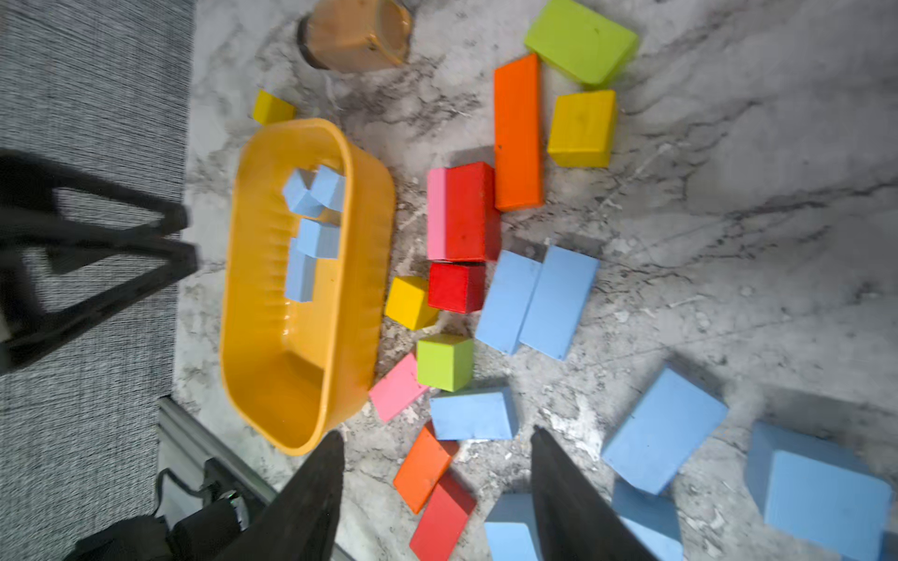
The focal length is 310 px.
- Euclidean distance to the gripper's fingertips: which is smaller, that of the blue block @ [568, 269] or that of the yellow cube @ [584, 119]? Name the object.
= blue block
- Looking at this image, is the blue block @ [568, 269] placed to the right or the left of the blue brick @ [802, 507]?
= left
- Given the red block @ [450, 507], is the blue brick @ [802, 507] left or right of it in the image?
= right
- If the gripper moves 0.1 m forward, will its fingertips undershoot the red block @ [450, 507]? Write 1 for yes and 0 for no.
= 0
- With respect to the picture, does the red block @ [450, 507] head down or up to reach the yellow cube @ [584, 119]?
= up
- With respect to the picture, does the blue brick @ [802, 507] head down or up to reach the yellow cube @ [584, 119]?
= up
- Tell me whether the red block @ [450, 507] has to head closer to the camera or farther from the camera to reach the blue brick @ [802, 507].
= closer
